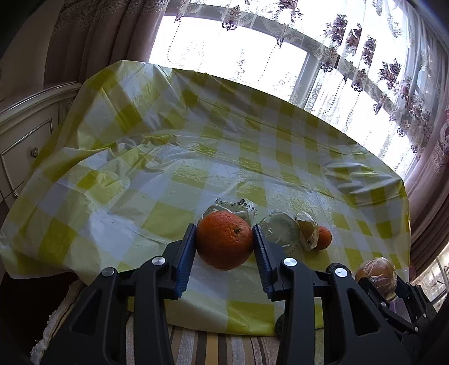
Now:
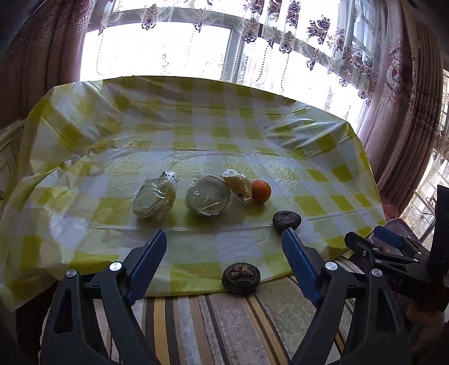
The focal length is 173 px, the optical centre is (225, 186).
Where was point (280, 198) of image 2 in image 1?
[334, 248]
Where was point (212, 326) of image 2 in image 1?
out of view
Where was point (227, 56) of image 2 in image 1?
[300, 79]
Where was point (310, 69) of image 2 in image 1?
[375, 113]
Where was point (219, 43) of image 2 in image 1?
[295, 64]
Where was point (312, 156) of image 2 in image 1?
[362, 206]
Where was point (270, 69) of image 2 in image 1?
[339, 103]
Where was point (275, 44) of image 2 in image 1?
[348, 79]
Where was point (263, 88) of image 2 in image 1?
[329, 121]
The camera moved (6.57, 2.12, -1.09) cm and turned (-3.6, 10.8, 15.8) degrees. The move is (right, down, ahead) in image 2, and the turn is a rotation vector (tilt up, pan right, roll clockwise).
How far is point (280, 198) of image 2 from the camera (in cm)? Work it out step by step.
In image 1: (334, 248)
Lens distortion: too large to triangulate
Estimated depth ≈ 30.7 cm
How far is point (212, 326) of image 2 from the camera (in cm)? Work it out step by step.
In image 1: out of view, so can't triangulate
Estimated depth ≈ 11.4 cm
